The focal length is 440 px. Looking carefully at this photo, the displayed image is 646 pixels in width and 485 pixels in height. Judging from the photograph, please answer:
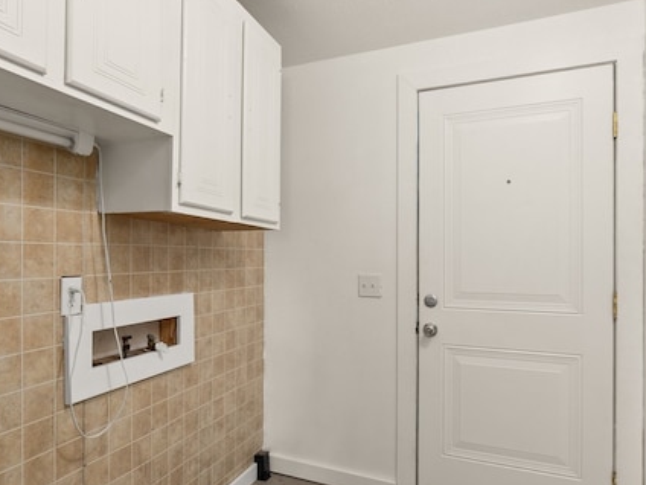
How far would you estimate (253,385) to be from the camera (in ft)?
8.01

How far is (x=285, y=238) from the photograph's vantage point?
2562mm

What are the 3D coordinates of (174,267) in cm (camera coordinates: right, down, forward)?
(-63, 11, 182)

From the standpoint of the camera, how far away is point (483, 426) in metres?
2.15

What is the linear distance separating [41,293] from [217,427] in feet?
3.81

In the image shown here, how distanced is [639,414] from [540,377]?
390 millimetres

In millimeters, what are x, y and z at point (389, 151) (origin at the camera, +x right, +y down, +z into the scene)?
(341, -473, 2366)

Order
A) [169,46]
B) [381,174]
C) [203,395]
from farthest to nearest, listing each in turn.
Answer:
[381,174] → [203,395] → [169,46]

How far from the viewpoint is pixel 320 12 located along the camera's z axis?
6.82ft

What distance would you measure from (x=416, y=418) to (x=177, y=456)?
119cm

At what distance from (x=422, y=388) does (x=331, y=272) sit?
774 mm

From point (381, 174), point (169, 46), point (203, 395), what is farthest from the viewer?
point (381, 174)

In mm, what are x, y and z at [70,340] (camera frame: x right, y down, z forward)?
(-798, 310, 1320)

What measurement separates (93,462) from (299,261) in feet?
4.73

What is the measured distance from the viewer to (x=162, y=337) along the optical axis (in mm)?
1811

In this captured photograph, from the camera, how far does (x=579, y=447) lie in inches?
78.8

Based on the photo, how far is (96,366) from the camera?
1.41m

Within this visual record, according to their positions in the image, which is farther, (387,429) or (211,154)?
(387,429)

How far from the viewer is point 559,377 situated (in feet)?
6.74

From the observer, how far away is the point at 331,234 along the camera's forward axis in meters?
2.46

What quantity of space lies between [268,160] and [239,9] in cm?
59

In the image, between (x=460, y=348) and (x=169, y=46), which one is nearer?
(x=169, y=46)

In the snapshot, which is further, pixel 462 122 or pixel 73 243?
pixel 462 122
